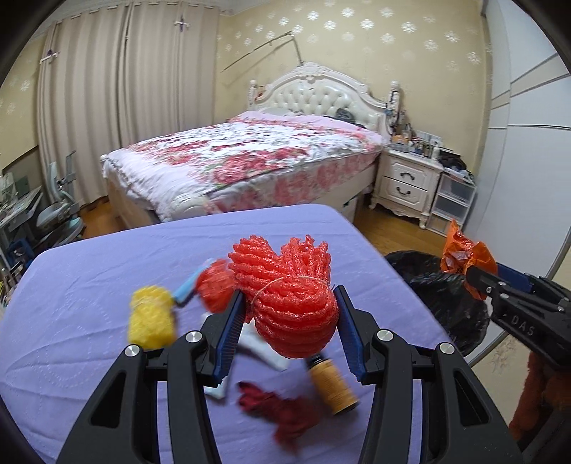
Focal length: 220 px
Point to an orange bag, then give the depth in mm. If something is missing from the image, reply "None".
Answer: 464,255, 154 mm
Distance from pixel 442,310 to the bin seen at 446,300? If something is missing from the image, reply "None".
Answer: 25 mm
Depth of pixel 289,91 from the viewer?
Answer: 2093 mm
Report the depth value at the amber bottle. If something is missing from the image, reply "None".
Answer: 148 mm
